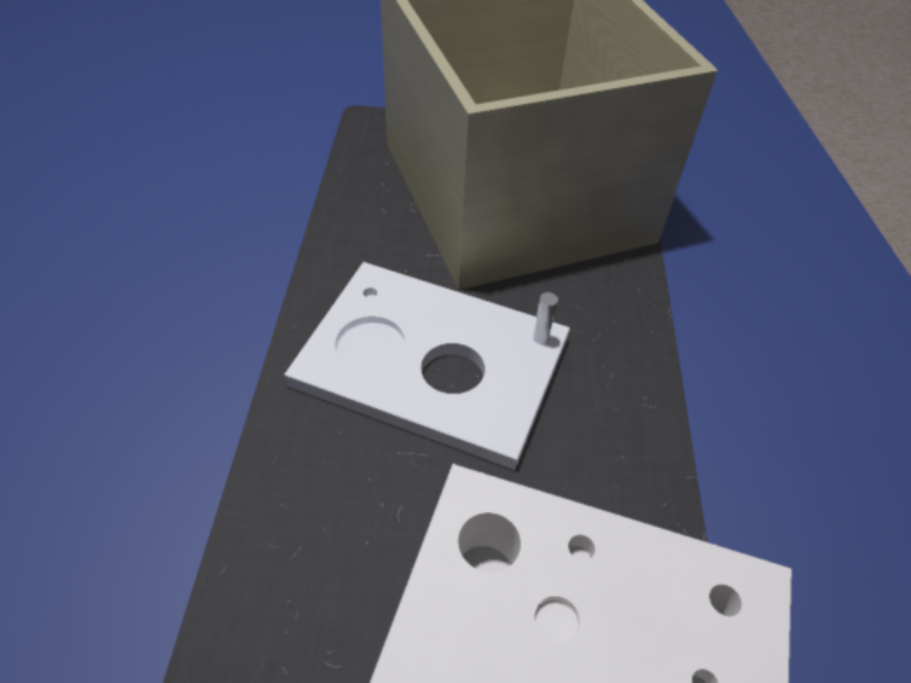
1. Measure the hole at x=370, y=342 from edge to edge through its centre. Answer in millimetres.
~43mm
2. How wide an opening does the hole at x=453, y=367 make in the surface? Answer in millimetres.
~39mm
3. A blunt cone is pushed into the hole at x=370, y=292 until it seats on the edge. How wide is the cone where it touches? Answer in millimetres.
~10mm
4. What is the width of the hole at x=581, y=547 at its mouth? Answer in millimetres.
~13mm
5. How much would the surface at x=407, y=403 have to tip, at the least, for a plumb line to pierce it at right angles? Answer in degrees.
~0 degrees
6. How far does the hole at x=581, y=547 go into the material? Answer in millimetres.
~13mm
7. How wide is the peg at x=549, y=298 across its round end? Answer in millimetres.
~10mm
